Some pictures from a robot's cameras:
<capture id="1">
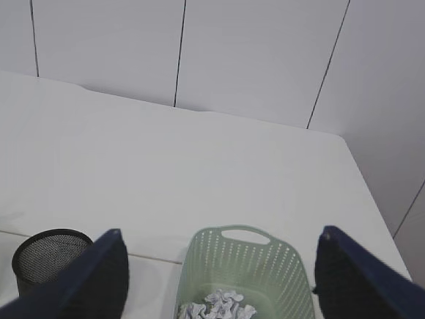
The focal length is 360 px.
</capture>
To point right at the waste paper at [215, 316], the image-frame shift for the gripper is down.
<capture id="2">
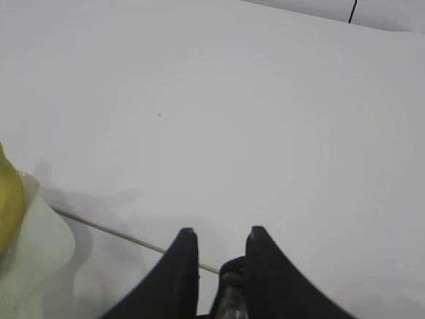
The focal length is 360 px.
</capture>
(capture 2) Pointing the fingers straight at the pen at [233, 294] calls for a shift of 0.005 meters right and 0.029 meters down.
